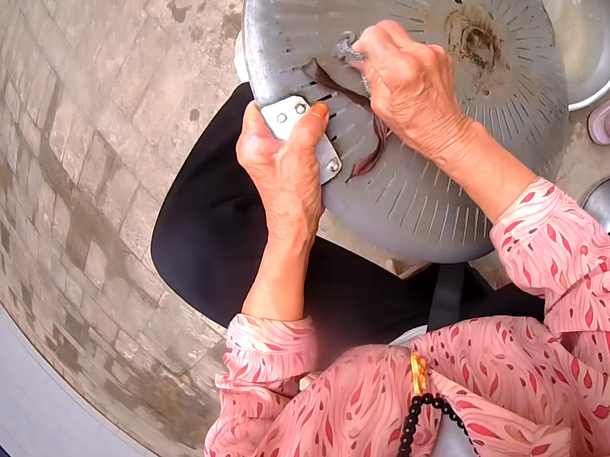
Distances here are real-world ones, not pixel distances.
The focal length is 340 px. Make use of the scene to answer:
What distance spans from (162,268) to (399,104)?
254 millimetres

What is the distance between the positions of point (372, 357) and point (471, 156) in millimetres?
186

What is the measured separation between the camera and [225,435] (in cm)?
23.5

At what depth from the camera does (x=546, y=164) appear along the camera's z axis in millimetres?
377

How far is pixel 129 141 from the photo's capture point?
76.3cm

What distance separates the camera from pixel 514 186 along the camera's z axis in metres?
0.22

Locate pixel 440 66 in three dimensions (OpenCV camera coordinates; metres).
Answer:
(0.095, -0.124, 0.216)

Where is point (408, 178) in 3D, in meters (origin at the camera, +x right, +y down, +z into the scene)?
(0.093, -0.046, 0.295)

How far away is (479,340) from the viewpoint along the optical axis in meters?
0.24

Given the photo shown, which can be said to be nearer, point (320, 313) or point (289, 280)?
point (289, 280)

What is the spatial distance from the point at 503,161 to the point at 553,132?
265mm

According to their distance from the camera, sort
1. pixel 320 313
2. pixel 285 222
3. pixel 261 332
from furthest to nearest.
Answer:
pixel 320 313
pixel 261 332
pixel 285 222

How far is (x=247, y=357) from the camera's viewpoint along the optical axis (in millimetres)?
290

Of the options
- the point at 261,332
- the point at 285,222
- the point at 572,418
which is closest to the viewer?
the point at 572,418

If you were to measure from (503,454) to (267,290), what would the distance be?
0.21 metres

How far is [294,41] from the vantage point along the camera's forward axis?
0.805 feet

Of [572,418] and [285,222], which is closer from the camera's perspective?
[572,418]

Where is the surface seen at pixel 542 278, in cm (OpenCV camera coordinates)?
(18.5, 4.0, 21.5)

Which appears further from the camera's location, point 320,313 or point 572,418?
point 320,313

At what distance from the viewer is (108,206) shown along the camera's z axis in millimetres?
887

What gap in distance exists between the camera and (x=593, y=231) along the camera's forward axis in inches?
7.51

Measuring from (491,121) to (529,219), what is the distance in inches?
6.17

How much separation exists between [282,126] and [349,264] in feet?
0.71
